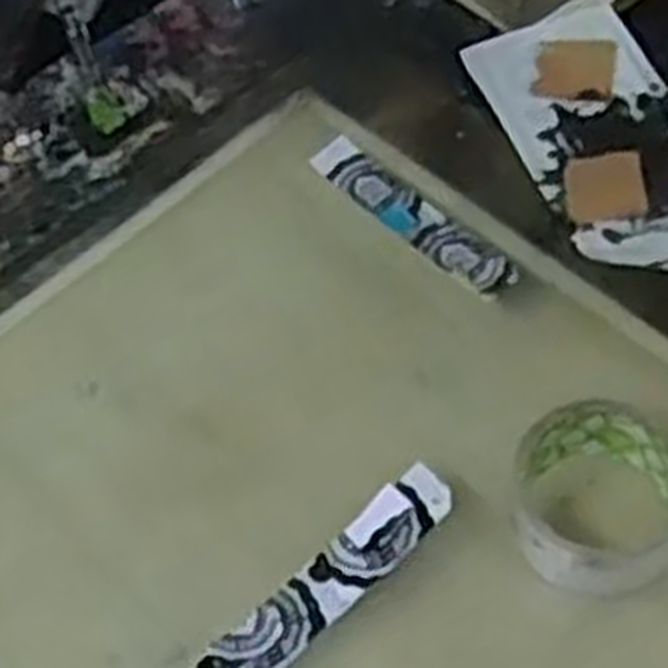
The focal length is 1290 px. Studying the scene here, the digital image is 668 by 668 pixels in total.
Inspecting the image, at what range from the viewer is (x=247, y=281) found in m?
0.78

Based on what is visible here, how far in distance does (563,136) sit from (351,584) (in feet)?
1.04

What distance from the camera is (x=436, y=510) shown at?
0.68 m

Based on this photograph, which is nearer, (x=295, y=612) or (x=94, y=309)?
(x=295, y=612)

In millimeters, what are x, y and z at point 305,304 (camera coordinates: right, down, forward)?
(-16, -18, 766)

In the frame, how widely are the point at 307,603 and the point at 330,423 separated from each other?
12.1cm

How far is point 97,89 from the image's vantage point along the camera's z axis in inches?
32.53

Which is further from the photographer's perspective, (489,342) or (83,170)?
(83,170)

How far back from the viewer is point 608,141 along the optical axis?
79.8cm

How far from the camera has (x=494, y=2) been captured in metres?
0.94

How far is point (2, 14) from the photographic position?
0.95m

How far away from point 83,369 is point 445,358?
0.21m

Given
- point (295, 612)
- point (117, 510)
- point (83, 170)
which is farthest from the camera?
point (83, 170)

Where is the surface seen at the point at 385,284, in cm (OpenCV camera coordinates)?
(3.0, -2.9, 76.2)

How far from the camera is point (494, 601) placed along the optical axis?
0.69 metres

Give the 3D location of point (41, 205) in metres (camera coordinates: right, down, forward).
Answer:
(-0.181, -0.080, 0.812)

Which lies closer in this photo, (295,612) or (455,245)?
(295,612)

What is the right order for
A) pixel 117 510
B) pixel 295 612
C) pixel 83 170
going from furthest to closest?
pixel 83 170 → pixel 117 510 → pixel 295 612

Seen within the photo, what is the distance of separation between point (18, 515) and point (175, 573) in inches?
3.66

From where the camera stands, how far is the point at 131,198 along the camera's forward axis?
807 mm

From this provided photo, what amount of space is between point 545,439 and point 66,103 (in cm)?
39.1

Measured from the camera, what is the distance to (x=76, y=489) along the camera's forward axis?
2.407ft

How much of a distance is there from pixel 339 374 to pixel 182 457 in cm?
10.1
